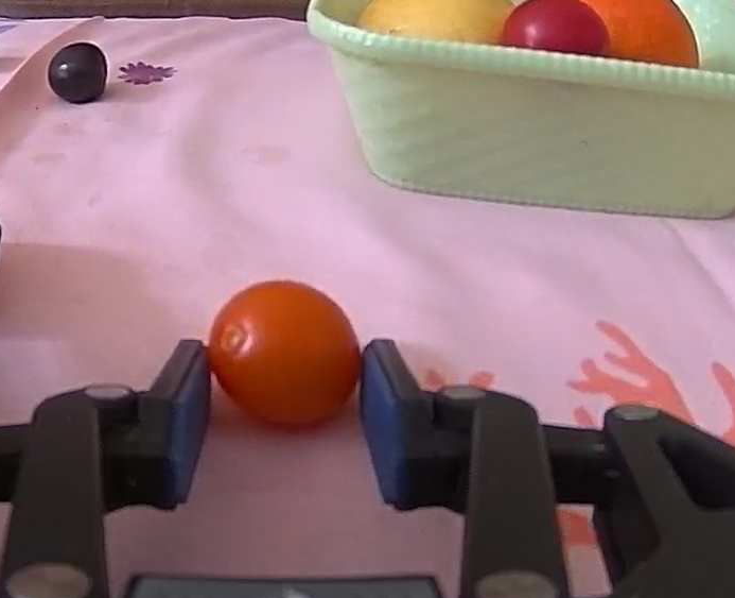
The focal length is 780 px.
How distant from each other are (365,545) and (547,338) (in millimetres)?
74

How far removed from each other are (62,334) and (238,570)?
77 mm

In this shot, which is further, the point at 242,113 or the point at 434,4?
the point at 242,113

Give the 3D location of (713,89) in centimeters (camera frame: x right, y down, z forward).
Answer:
(9.6, -5.3, 19.7)

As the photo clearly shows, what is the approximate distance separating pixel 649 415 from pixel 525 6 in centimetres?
15.0

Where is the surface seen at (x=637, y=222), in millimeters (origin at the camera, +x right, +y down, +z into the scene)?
(83, -21, 233)

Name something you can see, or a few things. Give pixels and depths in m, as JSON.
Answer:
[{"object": "small orange-red fruit", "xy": [284, 346], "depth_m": 0.134}, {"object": "light green basket", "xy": [565, 150], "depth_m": 0.221}]

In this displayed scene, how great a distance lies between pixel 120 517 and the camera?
13.8cm

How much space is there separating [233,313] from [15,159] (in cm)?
14.8

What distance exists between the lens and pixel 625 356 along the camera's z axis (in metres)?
0.184

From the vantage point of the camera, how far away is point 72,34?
0.343m

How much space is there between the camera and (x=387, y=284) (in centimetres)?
20.2

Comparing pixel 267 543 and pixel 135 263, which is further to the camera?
pixel 135 263

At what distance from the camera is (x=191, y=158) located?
24.9 cm

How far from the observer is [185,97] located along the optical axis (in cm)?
29.4

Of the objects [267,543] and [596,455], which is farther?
[267,543]

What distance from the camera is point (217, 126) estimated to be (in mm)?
272

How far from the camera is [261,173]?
24.5 cm
